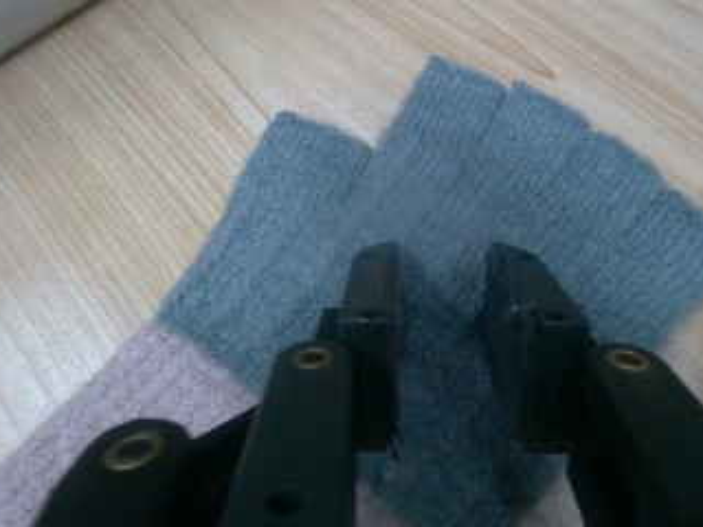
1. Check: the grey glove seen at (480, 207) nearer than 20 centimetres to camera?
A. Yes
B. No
A. Yes
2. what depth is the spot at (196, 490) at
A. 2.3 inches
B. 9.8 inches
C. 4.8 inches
A. 2.3 inches
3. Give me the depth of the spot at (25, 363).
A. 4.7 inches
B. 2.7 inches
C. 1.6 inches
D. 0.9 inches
A. 4.7 inches
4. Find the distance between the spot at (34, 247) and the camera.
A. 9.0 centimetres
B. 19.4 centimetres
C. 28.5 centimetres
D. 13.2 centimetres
D. 13.2 centimetres
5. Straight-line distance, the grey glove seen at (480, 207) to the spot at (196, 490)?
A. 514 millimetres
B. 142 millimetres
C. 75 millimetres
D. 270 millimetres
C. 75 millimetres
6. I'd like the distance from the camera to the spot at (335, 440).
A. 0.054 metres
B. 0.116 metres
A. 0.054 metres
